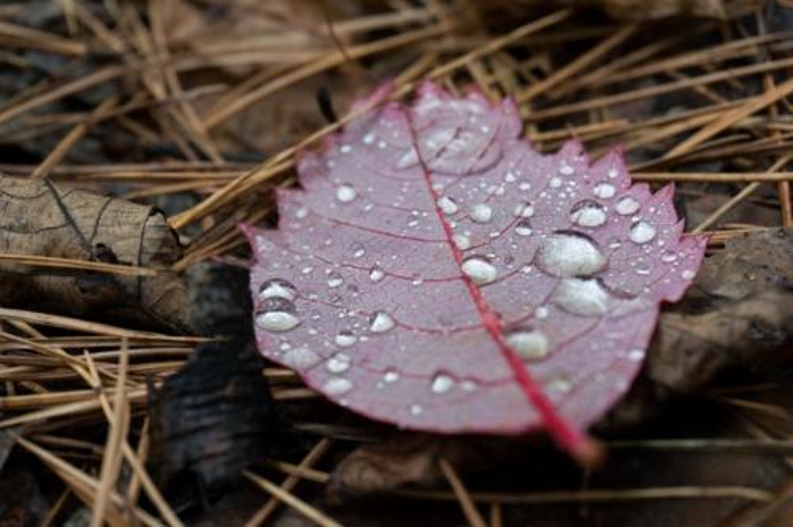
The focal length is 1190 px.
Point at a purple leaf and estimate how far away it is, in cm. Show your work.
Position in the image: (465, 272)
Opposite edges: (256, 253), (681, 291)
Size in pixels = √((681 − 256)² + (291 − 253)²) = 427 px
Real size ≈ 4.8 cm
Distance from the camera = focal length × real size / size in pixels = 1190 × 4.8 / 427 = 13.4 cm
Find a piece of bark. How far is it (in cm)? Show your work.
Position in the image: (213, 397)
Opposite edges: (197, 502), (232, 267)
Size in pixels = √((232 − 197)² + (502 − 267)²) = 238 px
Real size ≈ 2.6 cm
Distance from the camera = focal length × real size / size in pixels = 1190 × 2.6 / 238 = 13.0 cm
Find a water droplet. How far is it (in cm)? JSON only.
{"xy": [570, 254], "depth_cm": 13.4}
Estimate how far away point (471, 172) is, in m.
0.15
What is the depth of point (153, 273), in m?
0.15
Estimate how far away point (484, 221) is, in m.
0.14
